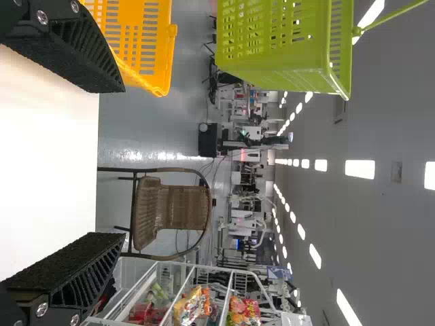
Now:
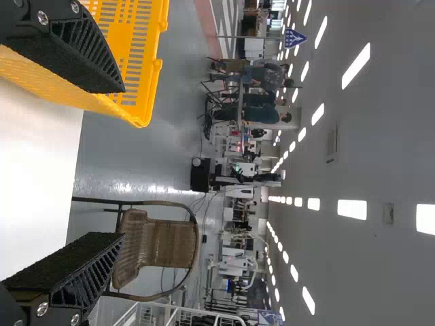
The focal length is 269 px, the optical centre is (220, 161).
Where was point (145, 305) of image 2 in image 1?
[164, 264]
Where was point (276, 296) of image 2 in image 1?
[283, 253]
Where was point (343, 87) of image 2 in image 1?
[353, 43]
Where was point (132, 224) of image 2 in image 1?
[148, 191]
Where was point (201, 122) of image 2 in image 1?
[206, 86]
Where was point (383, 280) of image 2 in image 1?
[388, 235]
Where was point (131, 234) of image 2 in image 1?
[147, 200]
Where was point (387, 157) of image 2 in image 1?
[397, 116]
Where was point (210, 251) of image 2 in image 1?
[220, 214]
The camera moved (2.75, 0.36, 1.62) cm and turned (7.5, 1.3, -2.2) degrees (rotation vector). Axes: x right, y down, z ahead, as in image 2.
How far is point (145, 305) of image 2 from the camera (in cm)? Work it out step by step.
Same point in image 1: (164, 264)
Lens distortion: small
With the camera's turn undone = (164, 264) rotated by (-7.5, -1.3, 2.2) degrees = (149, 305)
Shift in x = 149 - 145 = 4 px, too small to triangulate
Depth by eye ≈ 289.2 cm
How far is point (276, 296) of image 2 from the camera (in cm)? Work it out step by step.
Same point in image 1: (283, 253)
Lens distortion: small
With the camera's turn undone = (283, 253) rotated by (-7.5, -1.3, 2.2) degrees = (276, 296)
Shift in x = 276 - 276 = 0 px, too small to triangulate
Depth by eye ≈ 850.5 cm
